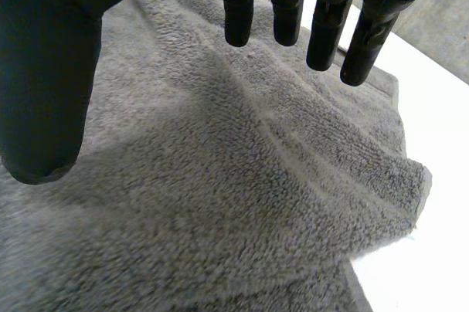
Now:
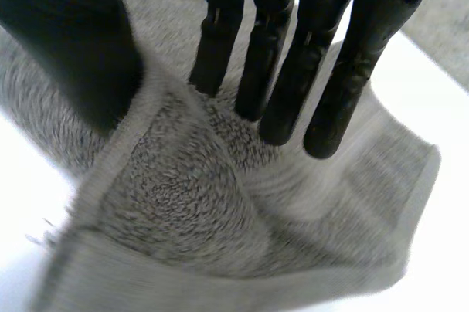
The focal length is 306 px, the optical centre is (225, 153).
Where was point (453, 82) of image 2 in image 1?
out of view
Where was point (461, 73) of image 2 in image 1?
out of view
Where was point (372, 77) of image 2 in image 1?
[462, 134]
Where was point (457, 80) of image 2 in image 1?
out of view
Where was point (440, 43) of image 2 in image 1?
out of view
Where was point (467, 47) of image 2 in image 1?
out of view
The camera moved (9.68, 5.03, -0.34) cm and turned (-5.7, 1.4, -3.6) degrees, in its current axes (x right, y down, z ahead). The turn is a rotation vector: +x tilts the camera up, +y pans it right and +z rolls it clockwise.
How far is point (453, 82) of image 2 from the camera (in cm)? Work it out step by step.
Match in image 1: out of view, so can't triangulate
Depth: about 50.5 cm
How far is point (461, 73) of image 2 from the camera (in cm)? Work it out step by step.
Match in image 1: out of view, so can't triangulate
Depth: about 51.8 cm
